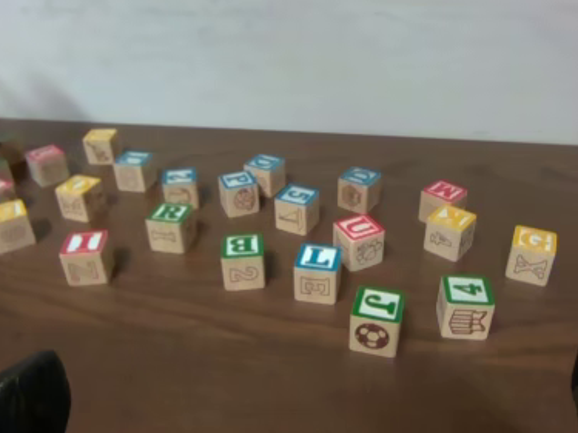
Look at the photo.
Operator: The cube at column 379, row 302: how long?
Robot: 4.2 cm
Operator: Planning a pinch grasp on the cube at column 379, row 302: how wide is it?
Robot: 2.9 cm
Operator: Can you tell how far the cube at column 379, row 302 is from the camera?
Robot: 31.6 cm
